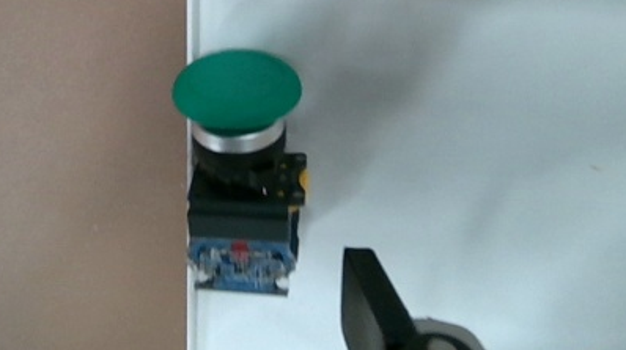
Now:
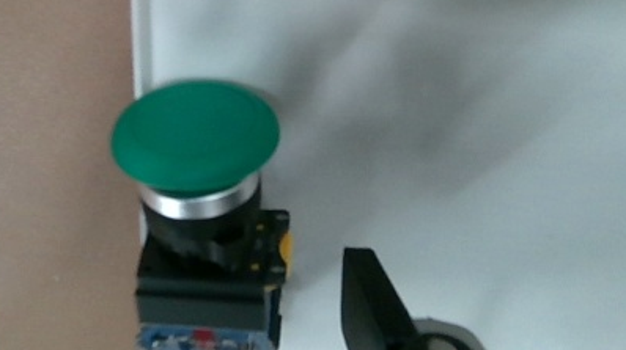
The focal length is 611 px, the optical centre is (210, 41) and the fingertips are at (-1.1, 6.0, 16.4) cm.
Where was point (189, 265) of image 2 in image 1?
[230, 189]
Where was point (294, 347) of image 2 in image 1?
[310, 261]
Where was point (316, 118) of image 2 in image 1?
[331, 76]
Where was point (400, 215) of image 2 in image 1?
[395, 157]
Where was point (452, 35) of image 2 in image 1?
[437, 15]
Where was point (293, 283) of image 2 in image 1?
[308, 216]
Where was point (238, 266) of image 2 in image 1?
[268, 191]
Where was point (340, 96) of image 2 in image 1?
[351, 60]
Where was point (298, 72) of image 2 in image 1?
[315, 44]
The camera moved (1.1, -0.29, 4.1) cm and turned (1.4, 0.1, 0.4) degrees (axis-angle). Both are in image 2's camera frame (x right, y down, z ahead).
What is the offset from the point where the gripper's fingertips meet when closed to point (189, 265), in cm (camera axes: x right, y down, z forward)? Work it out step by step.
Match in image 1: (230, 189)
Lens distortion: small
Corrected for the turn = (230, 189) rotated by (-1.4, -0.1, -0.4) degrees = (230, 205)
Parallax in y = 205 - 265 = -60 px
Pixels from centre = 205 - 41 = 164 px
Depth = (focal length × move down - pixels from centre × move ahead) / parallax = (611 × (-0.29) - 164 × 4.1) / (-60) = (-177.19 - 672.4) / (-60) = -849.59 / (-60) = 14.2 cm
Right of the camera = (x - centre x) × depth / focal length = (189 - 210) × 14.2 / 611 = -0.5 cm
Down from the camera = (y - centre y) × depth / focal length = (265 - 41) × 14.2 / 611 = 5.2 cm
Offset = (right, down, depth) - fingertips = (-0.5, 5.2, 14.2) - (-1.1, 6.0, 16.4) = (0.6, -0.8, -2.2) cm
Would closing now pinch that exact spot? yes
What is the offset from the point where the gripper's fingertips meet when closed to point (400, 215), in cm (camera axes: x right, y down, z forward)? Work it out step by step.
Match in image 1: (395, 157)
Lens distortion: small
Corrected for the turn = (395, 157) rotated by (-1.4, -0.1, -0.4) degrees = (396, 171)
Parallax in y = 171 - 215 = -44 px
Pixels from centre = 171 - 41 = 130 px
Depth = (focal length × move down - pixels from centre × move ahead) / parallax = (611 × (-0.29) - 130 × 4.1) / (-44) = (-177.19 - 533) / (-44) = -710.19 / (-44) = 16.1 cm
Right of the camera = (x - centre x) × depth / focal length = (400 - 210) × 16.1 / 611 = 5.0 cm
Down from the camera = (y - centre y) × depth / focal length = (215 - 41) × 16.1 / 611 = 4.6 cm
Offset = (right, down, depth) - fingertips = (5.0, 4.6, 16.1) - (-1.1, 6.0, 16.4) = (6.1, -1.4, -0.3) cm
Would closing now pinch that exact spot? no
